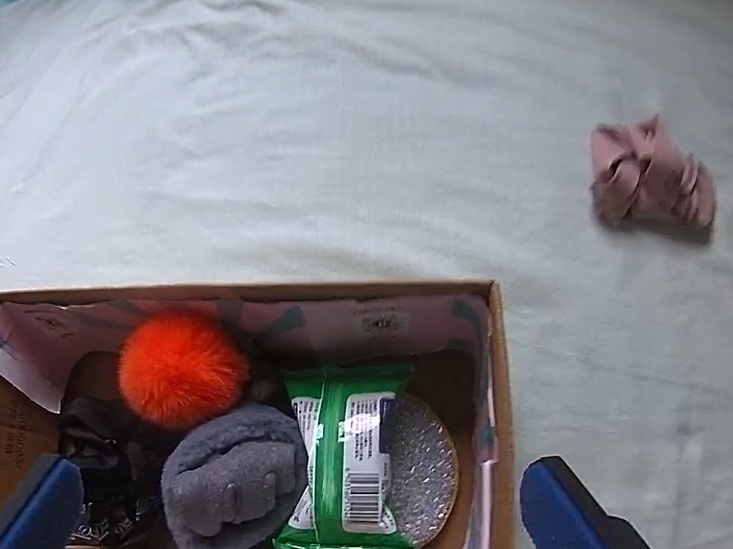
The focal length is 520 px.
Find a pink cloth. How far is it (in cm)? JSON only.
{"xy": [642, 177], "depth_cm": 29.3}
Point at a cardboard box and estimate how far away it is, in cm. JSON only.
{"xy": [45, 349], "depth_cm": 34.5}
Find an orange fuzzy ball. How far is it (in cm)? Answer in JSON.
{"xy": [181, 372], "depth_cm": 27.2}
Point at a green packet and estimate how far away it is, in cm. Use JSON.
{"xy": [341, 406], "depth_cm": 27.5}
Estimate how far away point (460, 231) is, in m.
0.346
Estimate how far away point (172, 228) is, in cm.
40.8
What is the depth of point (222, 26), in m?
0.480
